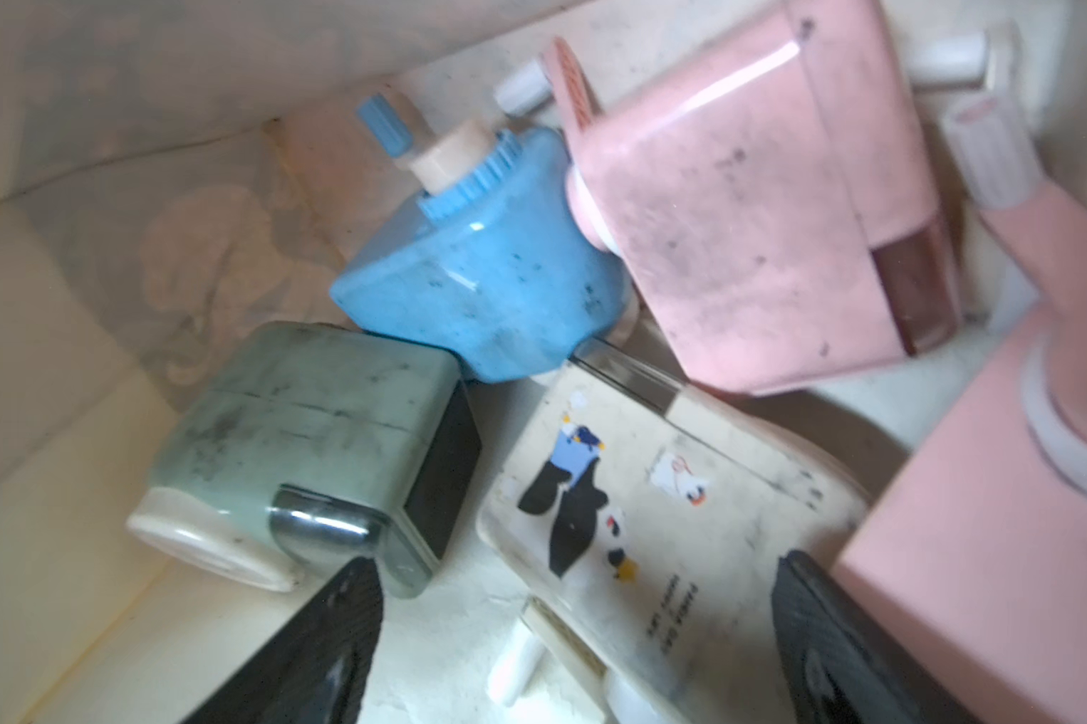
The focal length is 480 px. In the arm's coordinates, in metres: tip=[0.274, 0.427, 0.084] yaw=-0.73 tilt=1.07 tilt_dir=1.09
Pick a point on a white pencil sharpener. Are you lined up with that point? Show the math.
White pencil sharpener: pixel (652, 520)
Spot straight below the gripper: (625, 589)
Offset right in the picture ~ 0.008 m
Offset up in the picture ~ 0.014 m
Picture right, in the arm's axes = (cos(yaw), sin(yaw)) = (cos(-0.73), sin(-0.73)) = (0.745, -0.667)
Picture up, in the arm's axes = (-sin(yaw), cos(yaw)) = (0.667, 0.745)
Move = offset right * picture right + offset up * picture up = 0.008 * (0.745, -0.667) + 0.014 * (0.667, 0.745) = (0.015, 0.005) m
Goal = tip + move = (0.274, 0.427) + (0.015, 0.005) = (0.289, 0.432) m
Length of the move = sqrt(0.015**2 + 0.005**2) = 0.016 m
Lined up (within 0.02 m)? 0.016 < 0.02, so yes
